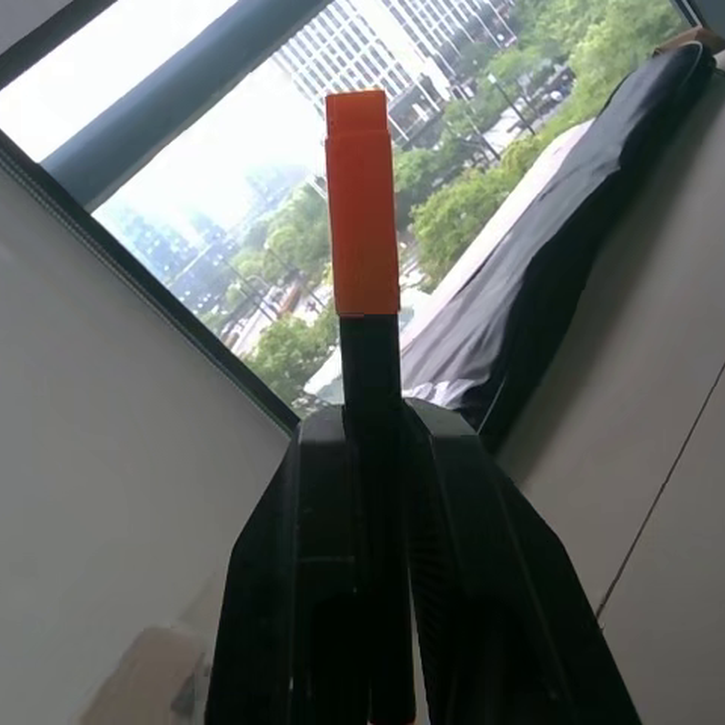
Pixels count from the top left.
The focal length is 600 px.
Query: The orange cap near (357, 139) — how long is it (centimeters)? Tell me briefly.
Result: Along its longest axis, the orange cap near (357, 139) measures 3.2 cm.
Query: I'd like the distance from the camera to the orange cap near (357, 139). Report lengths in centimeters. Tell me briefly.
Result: The camera is separated from the orange cap near (357, 139) by 8.2 cm.
